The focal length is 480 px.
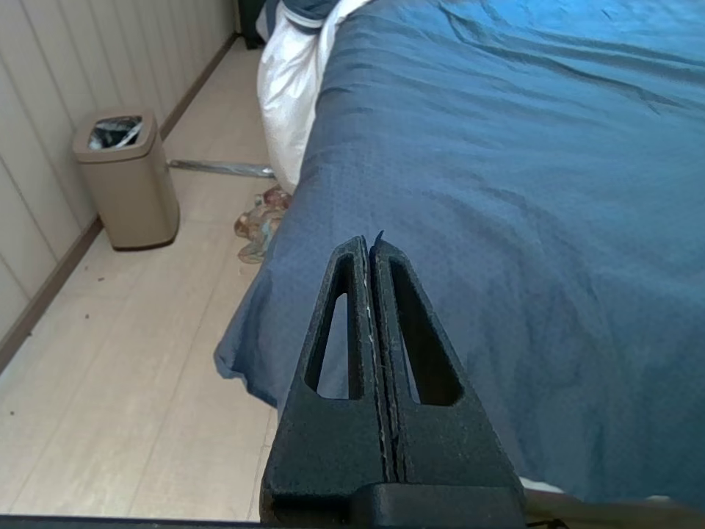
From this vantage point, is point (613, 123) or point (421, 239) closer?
point (421, 239)

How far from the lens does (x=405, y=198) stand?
0.405 m

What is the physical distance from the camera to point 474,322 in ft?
1.216

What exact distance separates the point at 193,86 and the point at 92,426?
1.255 m

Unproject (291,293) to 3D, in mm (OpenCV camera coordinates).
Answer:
(-49, 23, 380)

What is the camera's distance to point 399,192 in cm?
40.9

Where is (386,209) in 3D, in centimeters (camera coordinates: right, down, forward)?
(2.7, -4.6, 39.8)

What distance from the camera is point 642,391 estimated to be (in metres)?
0.378

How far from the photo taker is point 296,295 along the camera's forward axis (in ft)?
1.244

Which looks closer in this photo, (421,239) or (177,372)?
(421,239)

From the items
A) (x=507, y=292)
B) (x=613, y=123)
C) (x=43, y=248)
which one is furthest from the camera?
(x=43, y=248)

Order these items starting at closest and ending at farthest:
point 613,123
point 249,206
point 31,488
point 613,123 < point 31,488 < point 249,206

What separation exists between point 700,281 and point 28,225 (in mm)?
1104

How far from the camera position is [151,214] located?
108.5cm

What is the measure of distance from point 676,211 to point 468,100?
235 mm

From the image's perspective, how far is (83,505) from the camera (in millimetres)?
745

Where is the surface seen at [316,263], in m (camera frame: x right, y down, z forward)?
(-0.029, -0.001, 0.380)

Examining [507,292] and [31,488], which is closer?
[507,292]

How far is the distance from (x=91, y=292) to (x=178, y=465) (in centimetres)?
47.9

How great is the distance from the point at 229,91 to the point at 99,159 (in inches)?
33.69

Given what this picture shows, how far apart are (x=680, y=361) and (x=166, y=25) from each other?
1577mm

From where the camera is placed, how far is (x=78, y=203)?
1.096 meters

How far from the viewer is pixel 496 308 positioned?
37.0 cm
